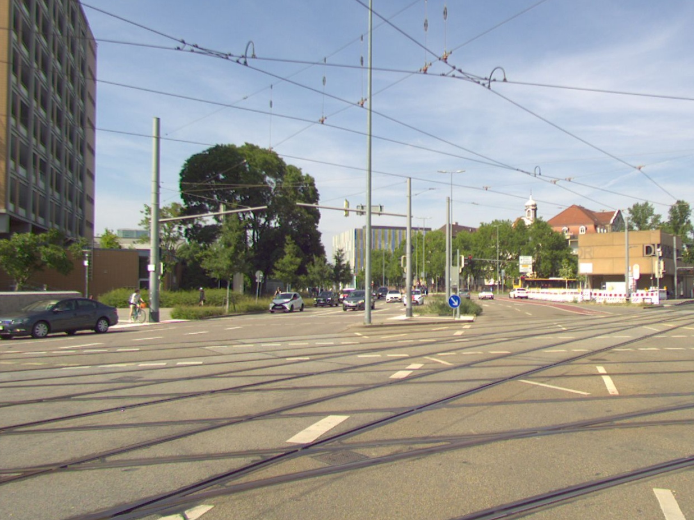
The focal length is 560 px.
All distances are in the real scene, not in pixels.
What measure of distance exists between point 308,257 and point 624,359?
215 feet

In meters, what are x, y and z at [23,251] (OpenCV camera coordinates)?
(-25.44, -0.67, 47.99)

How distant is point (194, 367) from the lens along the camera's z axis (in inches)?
437

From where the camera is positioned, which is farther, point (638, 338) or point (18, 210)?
point (18, 210)

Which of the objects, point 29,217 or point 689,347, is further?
point 29,217

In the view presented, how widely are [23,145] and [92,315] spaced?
128ft

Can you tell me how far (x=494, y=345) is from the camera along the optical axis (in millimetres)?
14035

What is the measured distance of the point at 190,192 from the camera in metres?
73.3

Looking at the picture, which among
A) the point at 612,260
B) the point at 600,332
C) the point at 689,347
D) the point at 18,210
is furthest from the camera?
the point at 612,260

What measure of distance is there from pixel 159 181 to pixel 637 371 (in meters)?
28.0

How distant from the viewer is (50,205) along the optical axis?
65512 millimetres

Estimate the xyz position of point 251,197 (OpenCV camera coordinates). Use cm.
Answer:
(-1123, -727, 6924)

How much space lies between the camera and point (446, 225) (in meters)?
35.3

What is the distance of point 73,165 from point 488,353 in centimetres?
7545

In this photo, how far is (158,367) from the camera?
11.1 m

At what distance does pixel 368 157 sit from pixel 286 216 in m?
47.7

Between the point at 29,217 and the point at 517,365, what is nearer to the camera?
the point at 517,365

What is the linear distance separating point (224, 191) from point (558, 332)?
197 feet

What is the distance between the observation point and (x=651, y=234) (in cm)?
5798

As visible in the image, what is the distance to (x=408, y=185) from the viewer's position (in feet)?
97.6

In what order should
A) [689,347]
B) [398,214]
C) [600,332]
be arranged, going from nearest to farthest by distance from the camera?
[689,347] → [600,332] → [398,214]

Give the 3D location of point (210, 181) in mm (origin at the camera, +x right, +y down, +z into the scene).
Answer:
(-17293, -9837, 75289)

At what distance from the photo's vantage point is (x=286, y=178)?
237 ft
